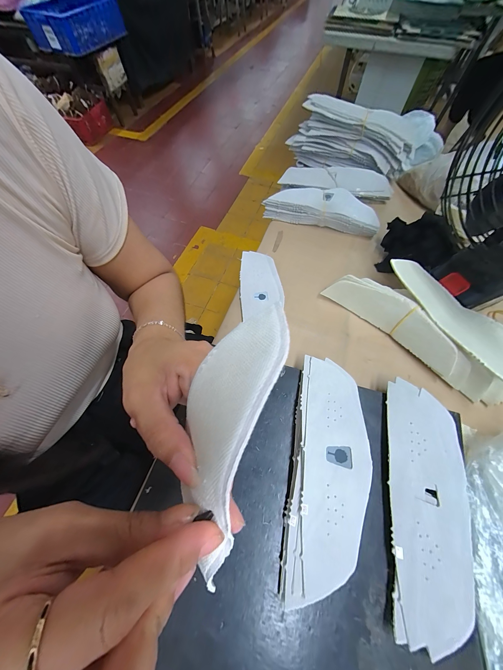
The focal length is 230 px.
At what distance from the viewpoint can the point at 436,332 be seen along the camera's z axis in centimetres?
27.9

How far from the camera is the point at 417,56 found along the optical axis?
1.164 m

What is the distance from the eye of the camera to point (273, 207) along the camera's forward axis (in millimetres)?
422

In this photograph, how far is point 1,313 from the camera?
0.163 m

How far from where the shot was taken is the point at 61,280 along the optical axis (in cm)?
19.5

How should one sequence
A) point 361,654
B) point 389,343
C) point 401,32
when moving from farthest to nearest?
point 401,32, point 389,343, point 361,654

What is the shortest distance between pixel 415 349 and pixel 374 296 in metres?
0.088

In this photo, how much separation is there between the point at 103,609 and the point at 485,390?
388mm

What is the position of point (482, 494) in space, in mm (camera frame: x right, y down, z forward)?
(223, 154, 219)

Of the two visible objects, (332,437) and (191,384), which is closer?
(191,384)

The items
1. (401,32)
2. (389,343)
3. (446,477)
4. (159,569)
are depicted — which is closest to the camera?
(159,569)

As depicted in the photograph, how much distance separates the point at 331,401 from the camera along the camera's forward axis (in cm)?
24.1

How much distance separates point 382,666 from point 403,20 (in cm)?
208.2

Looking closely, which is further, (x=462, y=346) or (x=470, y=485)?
(x=462, y=346)

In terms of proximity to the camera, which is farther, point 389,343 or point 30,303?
point 389,343

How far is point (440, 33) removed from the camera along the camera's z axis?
3.628 ft

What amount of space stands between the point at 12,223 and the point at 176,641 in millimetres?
338

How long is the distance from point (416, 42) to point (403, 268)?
169.3 centimetres

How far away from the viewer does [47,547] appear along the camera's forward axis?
0.298 ft

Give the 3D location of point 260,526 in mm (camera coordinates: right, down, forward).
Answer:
(9, 179, 212)

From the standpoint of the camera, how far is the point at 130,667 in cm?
7.0

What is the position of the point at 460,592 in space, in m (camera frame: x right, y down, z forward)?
(0.166, 0.204, 0.180)

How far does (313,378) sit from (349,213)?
30.6 centimetres
